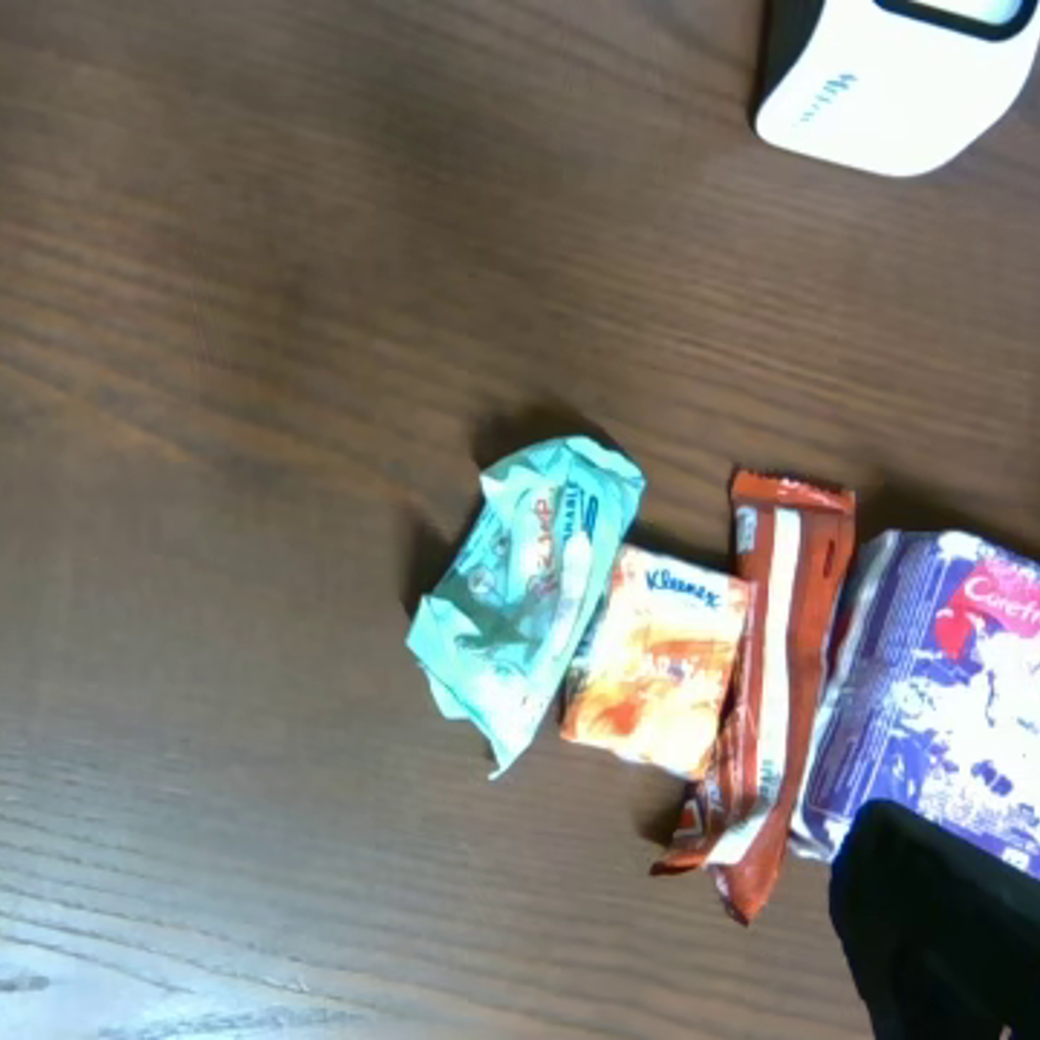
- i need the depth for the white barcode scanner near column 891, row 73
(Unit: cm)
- 34.4 centimeters.
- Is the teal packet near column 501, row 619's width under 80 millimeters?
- Yep.
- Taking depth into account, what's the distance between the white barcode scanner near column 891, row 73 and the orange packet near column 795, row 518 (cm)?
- 16.8 centimeters.
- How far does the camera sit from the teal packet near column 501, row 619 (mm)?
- 315 millimeters.
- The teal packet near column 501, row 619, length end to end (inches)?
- 4.3 inches.
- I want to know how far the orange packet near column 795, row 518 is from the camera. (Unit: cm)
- 35.6 centimeters.
